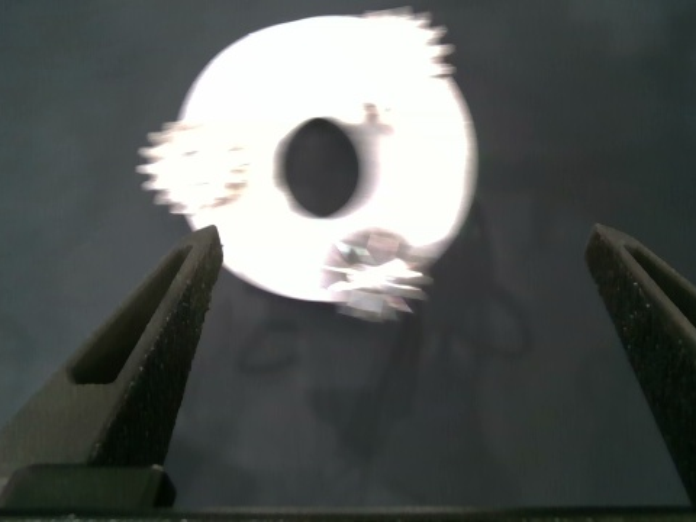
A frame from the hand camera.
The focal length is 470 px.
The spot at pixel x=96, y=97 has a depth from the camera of 23.7cm.
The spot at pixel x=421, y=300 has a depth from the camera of 25.8cm.
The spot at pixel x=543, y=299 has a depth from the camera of 25.5cm.
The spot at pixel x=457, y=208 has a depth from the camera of 24.4cm.
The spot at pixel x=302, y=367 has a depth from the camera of 26.9cm.
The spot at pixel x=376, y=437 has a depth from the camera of 27.8cm.
